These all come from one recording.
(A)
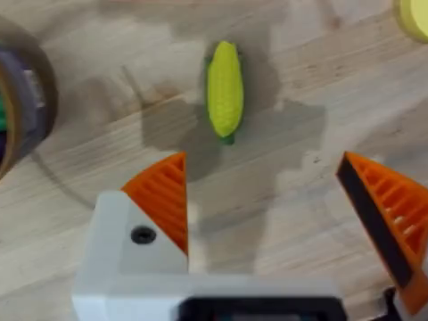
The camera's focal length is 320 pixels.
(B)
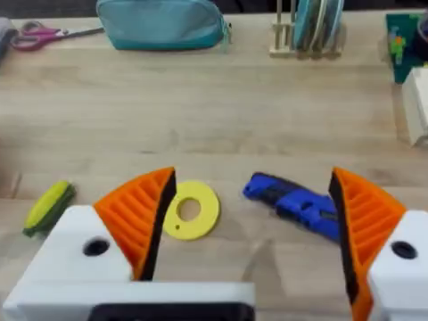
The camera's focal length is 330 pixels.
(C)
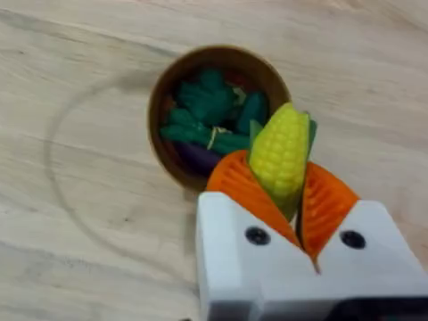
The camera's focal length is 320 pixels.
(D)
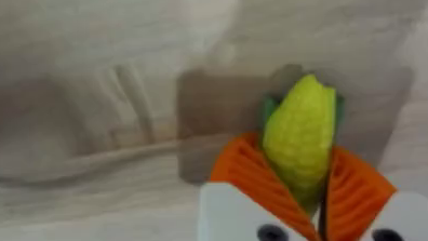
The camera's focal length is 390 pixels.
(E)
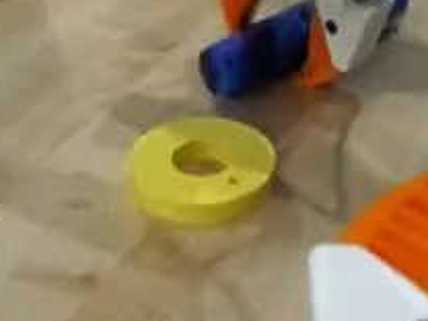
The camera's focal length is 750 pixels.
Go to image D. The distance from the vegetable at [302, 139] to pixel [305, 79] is 2.9 cm.
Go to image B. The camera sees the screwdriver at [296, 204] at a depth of 43.8 cm.
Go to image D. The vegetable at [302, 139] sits 18.2 cm from the camera.
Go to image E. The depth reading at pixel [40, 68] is 58.2 cm.
